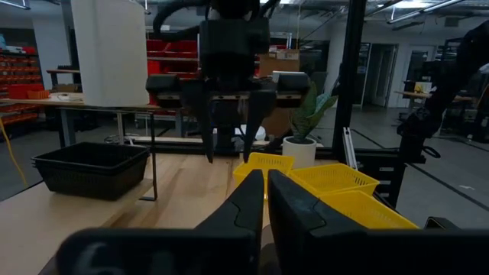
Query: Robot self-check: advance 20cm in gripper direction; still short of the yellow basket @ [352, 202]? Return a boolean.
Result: True
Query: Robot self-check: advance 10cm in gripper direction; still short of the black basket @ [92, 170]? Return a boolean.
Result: True
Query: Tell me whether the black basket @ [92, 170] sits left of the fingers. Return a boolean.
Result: True
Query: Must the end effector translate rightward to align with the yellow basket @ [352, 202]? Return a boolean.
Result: True
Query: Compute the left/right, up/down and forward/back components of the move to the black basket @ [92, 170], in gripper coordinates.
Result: 25.3cm left, 12.2cm down, 25.0cm forward
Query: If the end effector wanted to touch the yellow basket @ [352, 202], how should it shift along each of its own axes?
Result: 18.7cm right, 21.2cm down, 29.7cm forward
